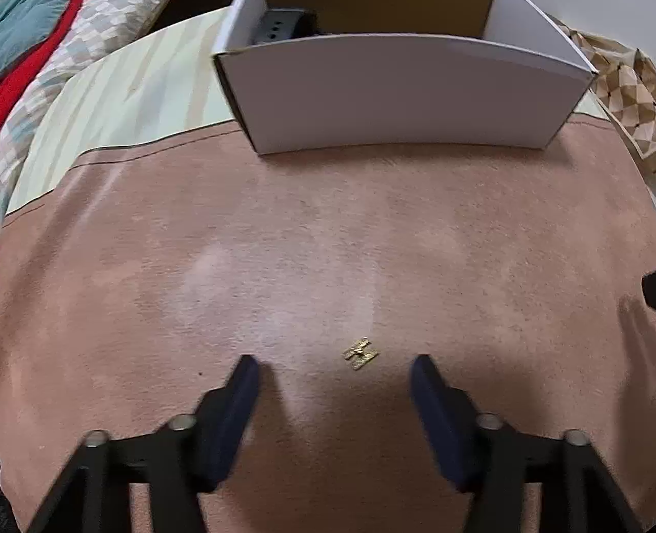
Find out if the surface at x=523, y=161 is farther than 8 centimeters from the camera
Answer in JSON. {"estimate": true}
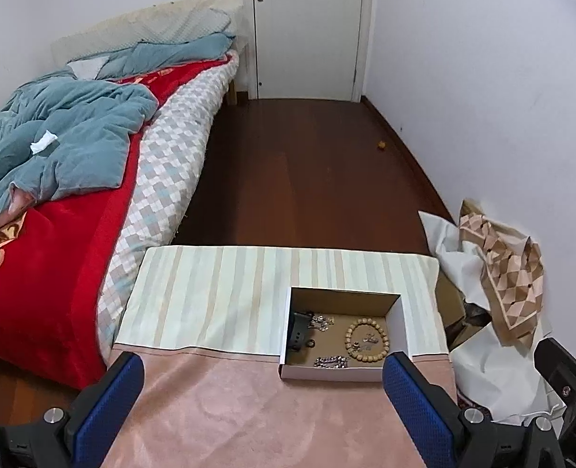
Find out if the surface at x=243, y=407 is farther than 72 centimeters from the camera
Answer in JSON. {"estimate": false}
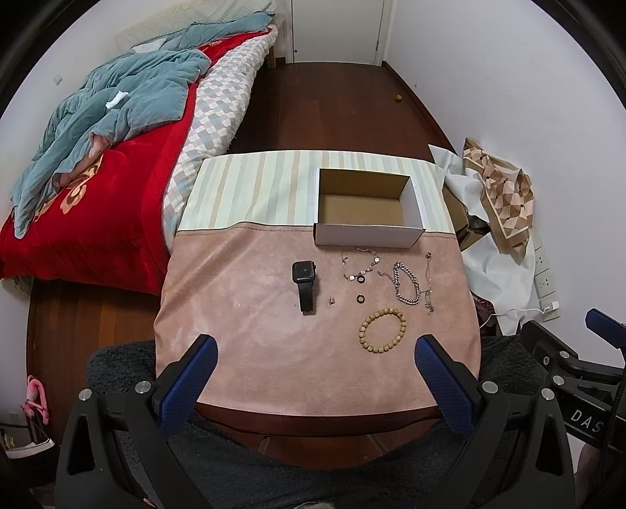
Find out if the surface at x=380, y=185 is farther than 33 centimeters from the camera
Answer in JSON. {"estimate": true}
